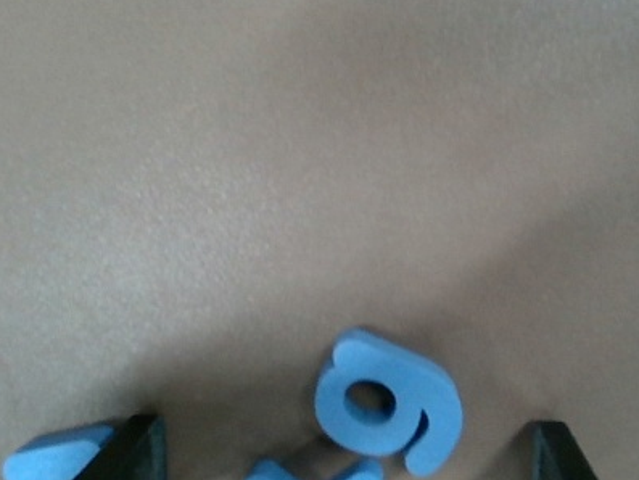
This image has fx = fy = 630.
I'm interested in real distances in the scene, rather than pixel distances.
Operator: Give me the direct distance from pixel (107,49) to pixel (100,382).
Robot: 7.6cm
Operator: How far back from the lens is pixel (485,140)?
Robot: 13.2cm
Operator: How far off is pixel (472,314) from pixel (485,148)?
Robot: 3.7cm
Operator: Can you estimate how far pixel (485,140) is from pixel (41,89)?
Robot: 9.9cm
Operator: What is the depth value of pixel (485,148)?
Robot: 13.2cm
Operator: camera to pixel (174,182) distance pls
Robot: 14.3cm
